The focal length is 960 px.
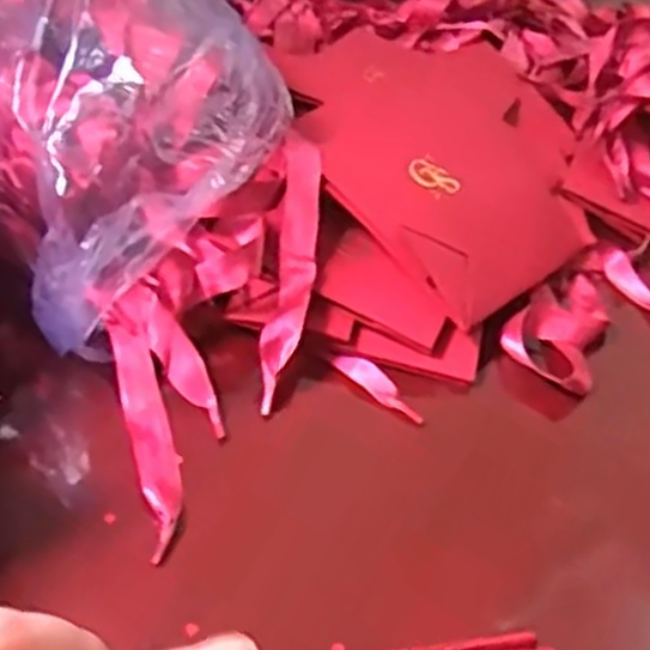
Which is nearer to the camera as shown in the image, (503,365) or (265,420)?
(265,420)

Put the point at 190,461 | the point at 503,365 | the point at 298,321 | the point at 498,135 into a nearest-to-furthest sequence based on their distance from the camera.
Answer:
the point at 190,461
the point at 298,321
the point at 503,365
the point at 498,135

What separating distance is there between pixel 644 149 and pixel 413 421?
31.5cm

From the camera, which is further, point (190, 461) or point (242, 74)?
point (242, 74)

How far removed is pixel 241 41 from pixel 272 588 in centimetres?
31.9

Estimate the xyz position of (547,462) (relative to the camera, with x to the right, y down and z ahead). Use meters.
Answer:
(0.113, 0.070, 0.504)

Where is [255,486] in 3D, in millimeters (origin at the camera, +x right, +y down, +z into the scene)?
(-33, 76, 452)

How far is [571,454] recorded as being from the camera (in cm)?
51.7

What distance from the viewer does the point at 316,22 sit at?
0.867 meters

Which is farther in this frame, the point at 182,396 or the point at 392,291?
the point at 392,291

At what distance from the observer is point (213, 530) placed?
1.408 feet

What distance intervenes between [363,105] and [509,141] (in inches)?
4.48

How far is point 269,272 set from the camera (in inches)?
21.13

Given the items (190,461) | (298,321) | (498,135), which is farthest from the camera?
(498,135)

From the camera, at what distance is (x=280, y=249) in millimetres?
535

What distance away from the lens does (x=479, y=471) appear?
0.482 m

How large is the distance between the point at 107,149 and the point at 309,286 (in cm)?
13.4

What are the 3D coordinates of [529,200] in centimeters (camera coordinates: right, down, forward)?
(12.8, -7.9, 61.3)

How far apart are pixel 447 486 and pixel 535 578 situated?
5.8 cm

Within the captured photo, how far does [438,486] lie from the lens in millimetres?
465

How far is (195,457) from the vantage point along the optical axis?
0.466m

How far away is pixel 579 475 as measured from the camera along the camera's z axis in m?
0.501

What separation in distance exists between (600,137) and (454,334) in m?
0.236
